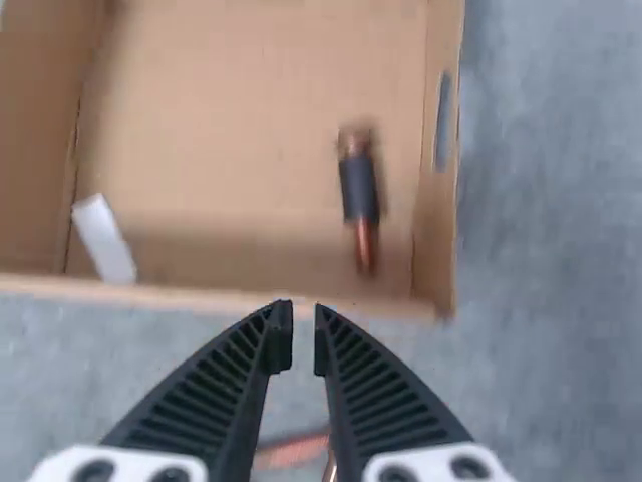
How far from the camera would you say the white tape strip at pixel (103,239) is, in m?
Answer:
around 0.236 m
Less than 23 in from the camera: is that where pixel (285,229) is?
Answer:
yes
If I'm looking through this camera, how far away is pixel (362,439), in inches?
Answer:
around 3.3 in
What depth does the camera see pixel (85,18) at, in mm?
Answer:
around 246 mm
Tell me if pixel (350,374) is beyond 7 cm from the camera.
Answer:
yes
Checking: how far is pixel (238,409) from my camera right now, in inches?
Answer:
around 3.5 in
